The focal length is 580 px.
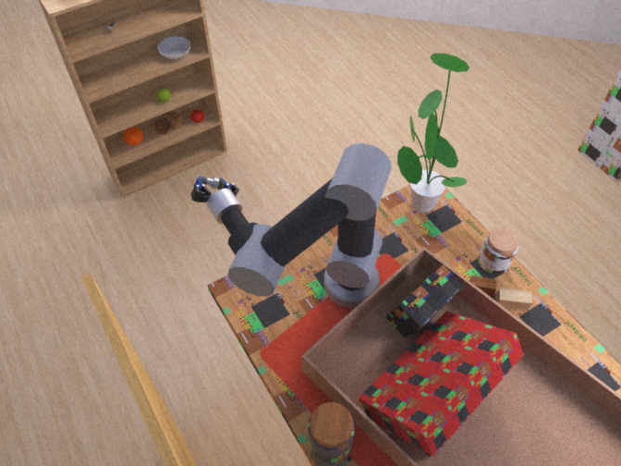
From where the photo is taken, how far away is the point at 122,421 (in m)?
2.062

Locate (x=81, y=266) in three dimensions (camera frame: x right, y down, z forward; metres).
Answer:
(-0.966, 0.142, 2.443)

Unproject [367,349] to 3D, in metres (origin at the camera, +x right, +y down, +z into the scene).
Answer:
(0.127, 0.259, 1.310)

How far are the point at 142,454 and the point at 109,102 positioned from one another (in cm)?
141.6

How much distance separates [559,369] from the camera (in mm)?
1263

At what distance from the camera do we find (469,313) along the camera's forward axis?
4.472ft

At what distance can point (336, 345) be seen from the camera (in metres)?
1.315

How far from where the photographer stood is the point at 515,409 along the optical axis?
1232 millimetres

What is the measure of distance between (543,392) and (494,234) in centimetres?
36.4

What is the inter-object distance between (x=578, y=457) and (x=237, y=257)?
2.584 feet

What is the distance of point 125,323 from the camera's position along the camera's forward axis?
2289 mm

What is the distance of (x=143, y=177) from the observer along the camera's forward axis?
2719mm

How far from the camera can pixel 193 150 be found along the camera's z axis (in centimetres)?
282.4

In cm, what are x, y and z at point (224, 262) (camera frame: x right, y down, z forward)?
(-36.6, 12.3, 246.0)

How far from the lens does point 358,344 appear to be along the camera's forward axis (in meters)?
1.316

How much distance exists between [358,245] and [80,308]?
1537 millimetres

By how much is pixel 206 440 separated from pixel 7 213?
55.92 inches

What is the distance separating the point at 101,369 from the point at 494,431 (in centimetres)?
151.9
